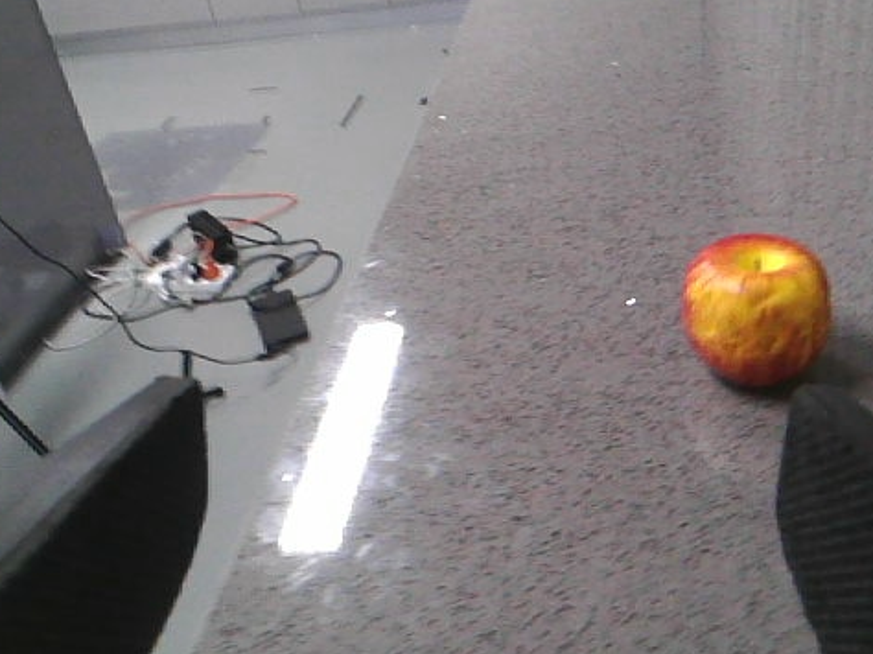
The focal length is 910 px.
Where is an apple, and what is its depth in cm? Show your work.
Position in the image: (754, 286)
Opposite edges: (756, 234), (756, 385)
Span in the image = 385 - 234 = 151 px
Physical span ≈ 7.8 cm
Distance from the camera = focal length * physical span / span in the image = 910 * 7.8 / 151 = 47.0 cm
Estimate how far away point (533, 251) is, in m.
0.61
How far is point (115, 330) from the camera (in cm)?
219.9
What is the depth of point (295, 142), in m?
3.06
